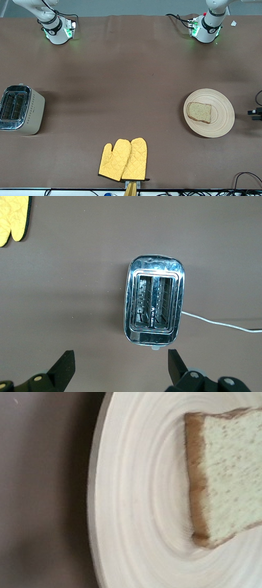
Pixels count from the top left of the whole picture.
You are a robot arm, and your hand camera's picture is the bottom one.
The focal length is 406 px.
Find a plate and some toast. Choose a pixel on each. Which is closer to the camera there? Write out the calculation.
Plate: at (144, 538), depth: about 30.8 cm
Toast: at (246, 474), depth: about 36.9 cm
Compare the depths: 30.8 < 36.9
Closer to the camera: plate
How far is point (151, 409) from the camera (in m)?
0.306
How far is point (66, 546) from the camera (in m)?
0.281
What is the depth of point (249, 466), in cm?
37.2
